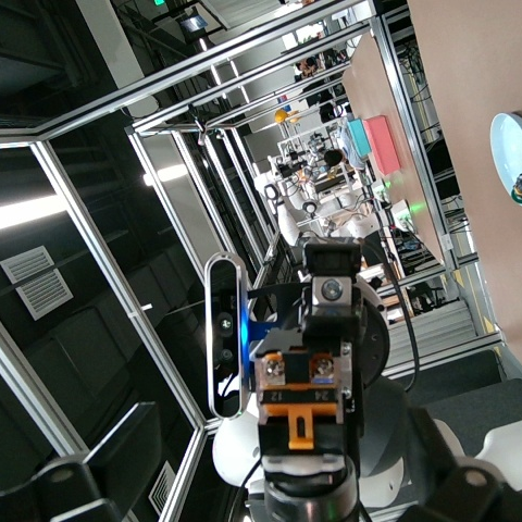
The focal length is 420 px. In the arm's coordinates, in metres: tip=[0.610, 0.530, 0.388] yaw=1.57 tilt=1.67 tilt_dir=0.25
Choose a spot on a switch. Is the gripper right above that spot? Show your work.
Switch: at (309, 397)
Spot straight below the gripper: (344, 397)
Gap right in the picture ≈ -0.010 m
Gap up in the picture ≈ 0.006 m
Picture right, in the arm's axes = (cos(yaw), sin(yaw)) = (cos(1.57), sin(1.57)) = (0.001, 1.000)
Picture up, in the arm's axes = (-sin(yaw), cos(yaw)) = (-1.000, 0.001)
Move = gap right × picture right + gap up × picture up = -0.010 × (0.001, 1.000) + 0.006 × (-1.000, 0.001) = (-0.006, -0.010) m
Target = tip + move = (0.610, 0.530) + (-0.006, -0.010) = (0.604, 0.520) m
Length of the move = √((-0.006)² + (-0.010)²) = 0.012 m
Lined up (within 0.02 m)? 0.012 < 0.02, so yes
